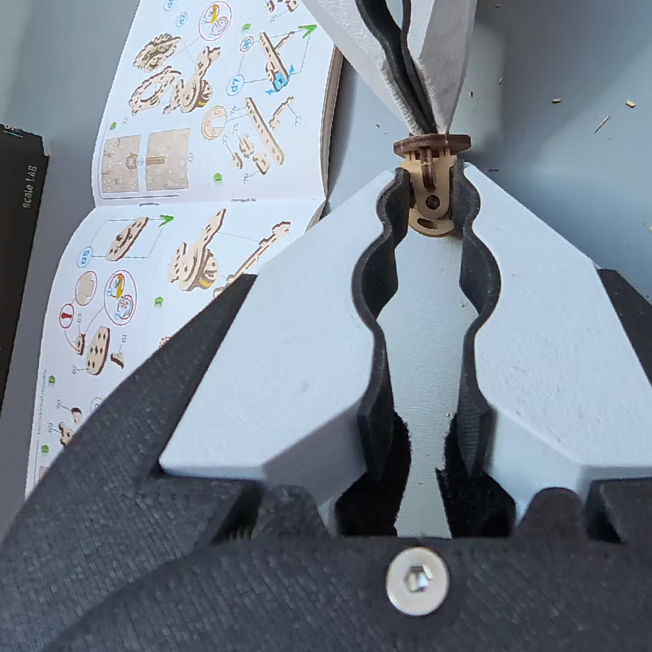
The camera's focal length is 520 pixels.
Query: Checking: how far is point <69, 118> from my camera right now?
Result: 305 mm
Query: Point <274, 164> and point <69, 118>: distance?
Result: 167 mm
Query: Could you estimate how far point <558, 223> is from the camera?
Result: 137 mm
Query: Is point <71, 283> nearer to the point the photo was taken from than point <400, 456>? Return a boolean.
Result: false
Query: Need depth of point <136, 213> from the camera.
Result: 252 mm
